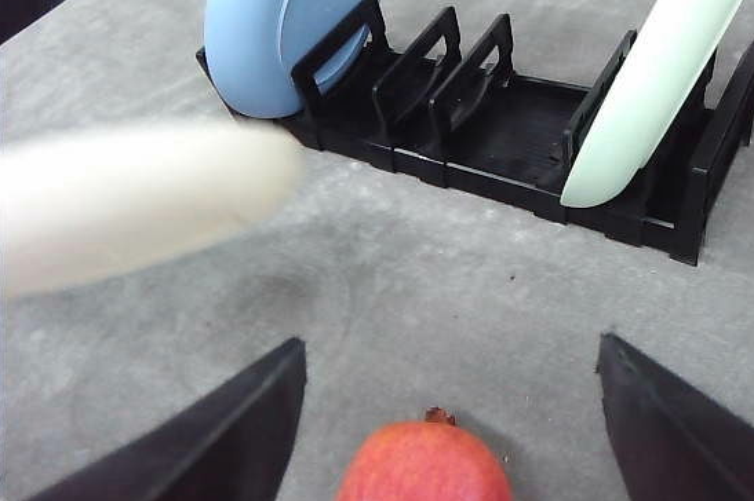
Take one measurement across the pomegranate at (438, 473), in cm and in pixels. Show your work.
Real size ≈ 6.7 cm
Edge pixels: (345, 473), (505, 473)
Size in the image = 505 - 345 = 160 px
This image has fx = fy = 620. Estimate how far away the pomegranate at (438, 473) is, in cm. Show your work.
Depth = focal length · real size / size in the image = 620 · 6.7 / 160 = 26.0 cm
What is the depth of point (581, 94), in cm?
46.0
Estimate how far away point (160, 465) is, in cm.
7.9
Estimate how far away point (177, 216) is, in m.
0.302
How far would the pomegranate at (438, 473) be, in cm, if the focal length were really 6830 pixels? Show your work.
Depth = focal length · real size / size in the image = 6830 · 6.7 / 160 = 286.0 cm
